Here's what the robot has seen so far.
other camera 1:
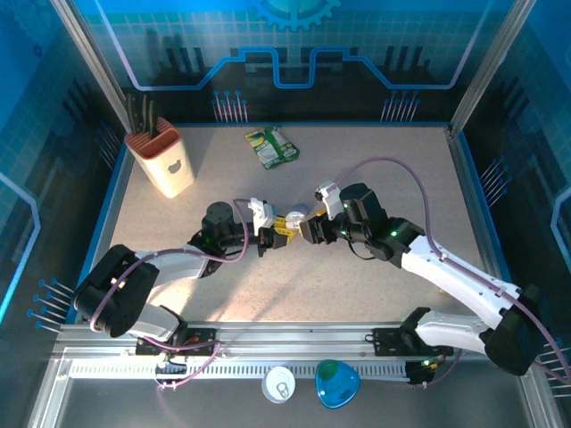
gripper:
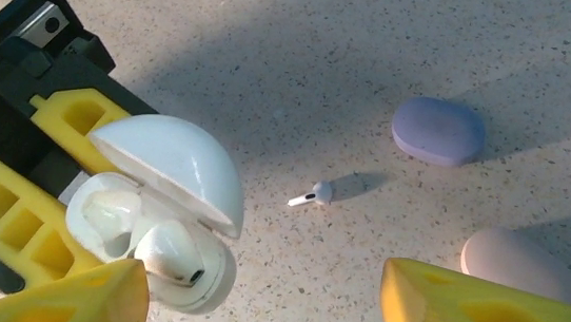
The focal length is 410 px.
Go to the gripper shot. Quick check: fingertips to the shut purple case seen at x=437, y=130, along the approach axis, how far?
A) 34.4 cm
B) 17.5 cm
B
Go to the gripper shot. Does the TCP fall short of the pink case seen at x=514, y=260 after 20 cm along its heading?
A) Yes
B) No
B
